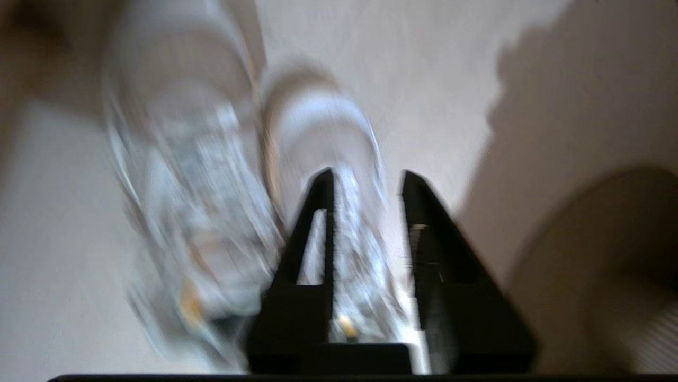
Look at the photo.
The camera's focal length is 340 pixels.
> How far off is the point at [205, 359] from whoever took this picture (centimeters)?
31.8
